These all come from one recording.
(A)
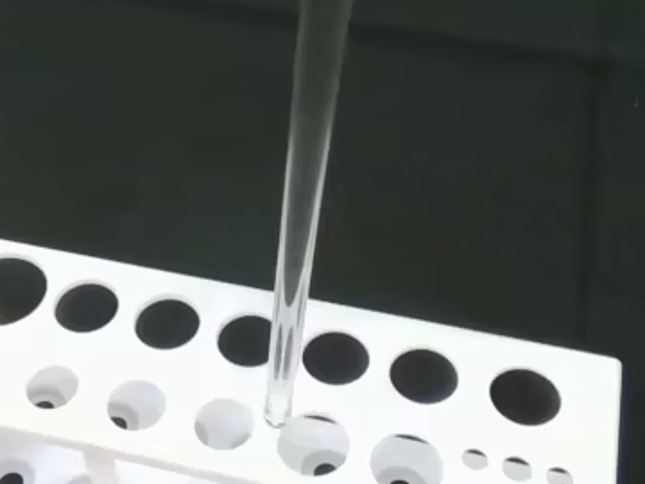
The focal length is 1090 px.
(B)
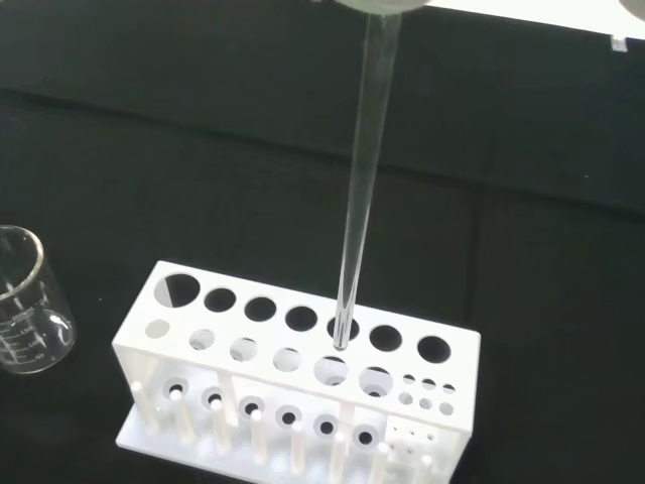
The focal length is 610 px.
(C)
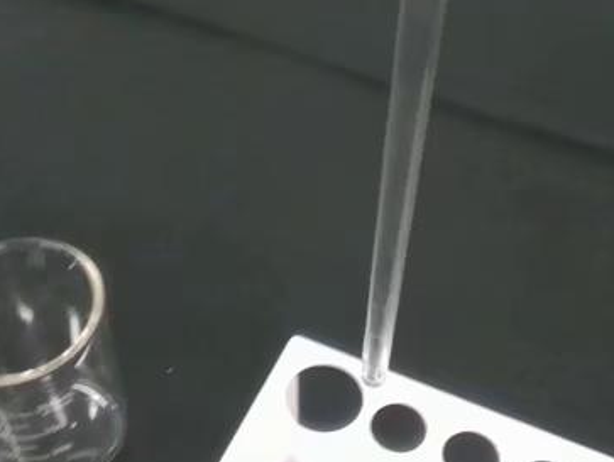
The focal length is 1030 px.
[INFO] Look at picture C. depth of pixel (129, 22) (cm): 68.2
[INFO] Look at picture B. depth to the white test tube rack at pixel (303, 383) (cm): 38.1
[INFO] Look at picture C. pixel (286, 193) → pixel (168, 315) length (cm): 10.2
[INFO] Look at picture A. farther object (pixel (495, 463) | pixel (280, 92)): pixel (280, 92)
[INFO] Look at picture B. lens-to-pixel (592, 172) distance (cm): 66.0
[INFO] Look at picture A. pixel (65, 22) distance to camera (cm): 59.5
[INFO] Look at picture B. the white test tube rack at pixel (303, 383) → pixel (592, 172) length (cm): 43.8
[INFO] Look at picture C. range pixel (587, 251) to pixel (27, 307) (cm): 29.3
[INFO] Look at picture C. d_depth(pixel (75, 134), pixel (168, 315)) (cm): 8.3
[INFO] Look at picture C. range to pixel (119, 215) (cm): 57.6
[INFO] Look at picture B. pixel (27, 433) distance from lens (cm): 44.8
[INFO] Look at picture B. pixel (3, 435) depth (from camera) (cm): 44.6
